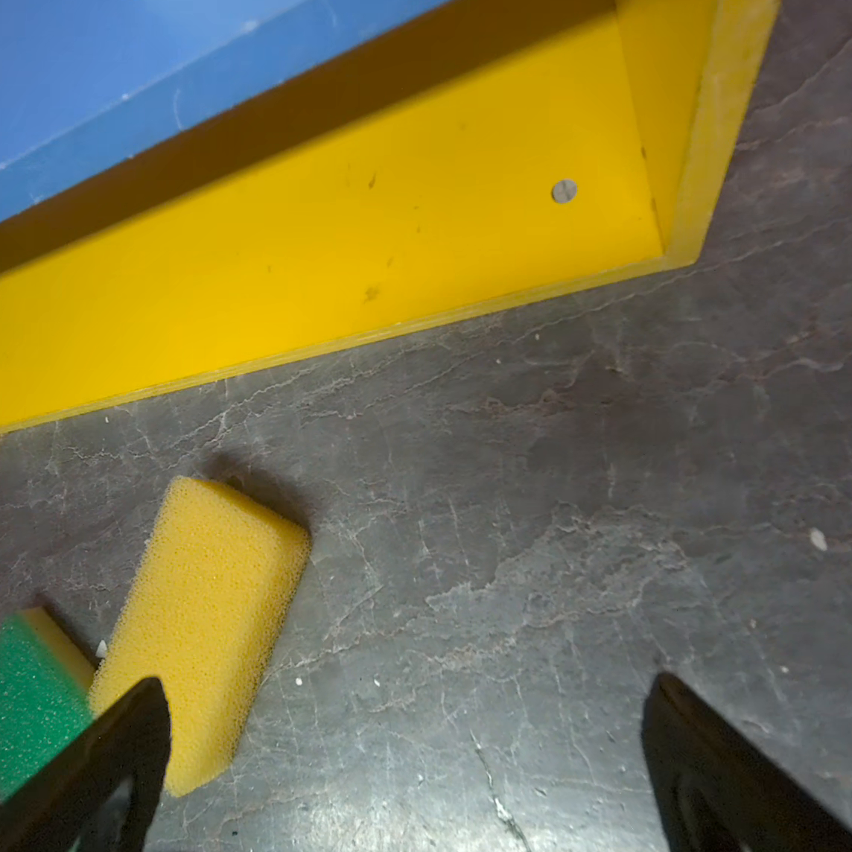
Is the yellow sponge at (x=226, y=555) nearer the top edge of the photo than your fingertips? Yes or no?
Yes
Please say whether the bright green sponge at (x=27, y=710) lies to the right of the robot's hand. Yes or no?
No
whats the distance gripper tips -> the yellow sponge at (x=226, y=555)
14.5 centimeters
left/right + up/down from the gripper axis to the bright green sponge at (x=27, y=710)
Left: 19.2 centimeters / down: 14.9 centimeters
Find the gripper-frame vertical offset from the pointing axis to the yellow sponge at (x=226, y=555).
Down: 5.7 centimeters
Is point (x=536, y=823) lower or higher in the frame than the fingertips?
Lower
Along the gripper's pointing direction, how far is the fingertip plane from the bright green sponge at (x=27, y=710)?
10.6 centimeters
